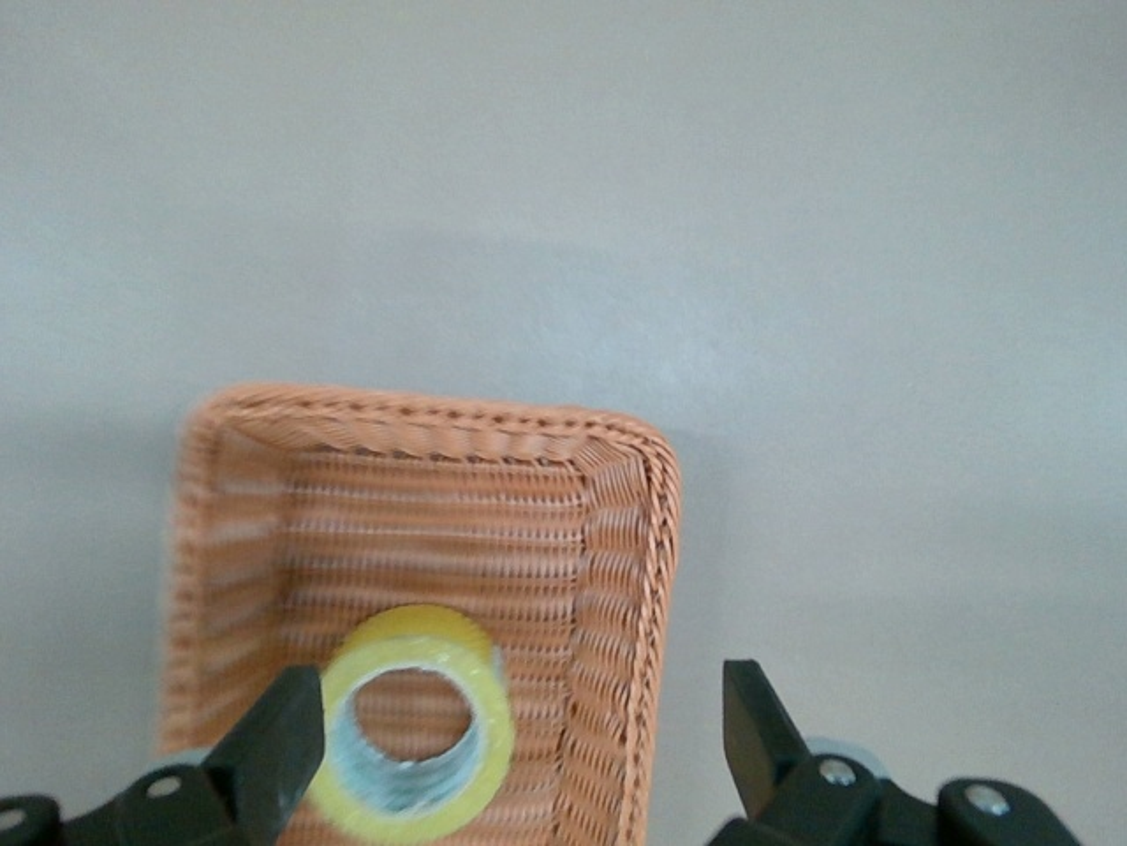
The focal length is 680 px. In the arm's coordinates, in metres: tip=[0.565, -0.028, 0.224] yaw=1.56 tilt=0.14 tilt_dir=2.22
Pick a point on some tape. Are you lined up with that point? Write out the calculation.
Tape: pixel (418, 719)
Where the gripper would land: (501, 517)
Gap right in the image: about -0.051 m
Gap up in the image: about -0.120 m
Image right, in the arm's axes = (cos(yaw), sin(yaw)) = (cos(1.56), sin(1.56)) = (0.011, 1.000)
Image up, in the arm's axes = (-sin(yaw), cos(yaw)) = (-1.000, 0.011)
Move = gap right * image right + gap up * image up = -0.051 * (0.011, 1.000) + (-0.120) * (-1.000, 0.011) = (0.119, -0.052) m
Target = tip + move = (0.565, -0.028) + (0.119, -0.052) = (0.684, -0.080) m
Distance to move = sqrt(0.119^2 + (-0.052)^2) = 0.130 m
Lined up (within 0.02 m)? 0.130 >= 0.02, so no
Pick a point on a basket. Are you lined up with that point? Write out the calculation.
Basket: pixel (608, 529)
Where the gripper would land: (501, 517)
Gap right in the image: about 0.059 m
Gap up in the image: about -0.006 m
Image right, in the arm's axes = (cos(yaw), sin(yaw)) = (cos(1.56), sin(1.56)) = (0.011, 1.000)
Image up, in the arm's axes = (-sin(yaw), cos(yaw)) = (-1.000, 0.011)
Move = gap right * image right + gap up * image up = 0.059 * (0.011, 1.000) + (-0.006) * (-1.000, 0.011) = (0.007, 0.059) m
Target = tip + move = (0.565, -0.028) + (0.007, 0.059) = (0.572, 0.031) m
Distance to move = sqrt(0.007^2 + 0.059^2) = 0.059 m
Lined up (within 0.02 m)? 0.059 >= 0.02, so no
